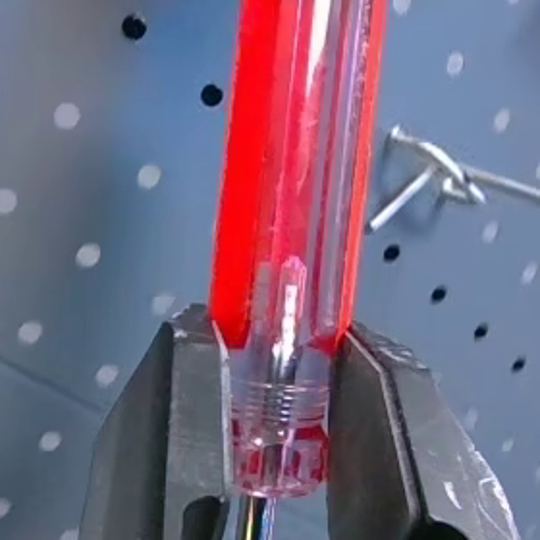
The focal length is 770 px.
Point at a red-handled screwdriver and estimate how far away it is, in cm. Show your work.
Location: (296, 203)
Opposite edges: (218, 203), (363, 219)
Size in the image = sqrt((363 - 218)^2 + (219 - 203)^2) = 146 px
Actual size ≈ 2.1 cm
Depth = focal length * actual size / size in the image = 770 * 2.1 / 146 = 11.1 cm
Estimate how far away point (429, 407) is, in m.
0.09
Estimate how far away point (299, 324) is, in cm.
10.7
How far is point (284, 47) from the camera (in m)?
0.10
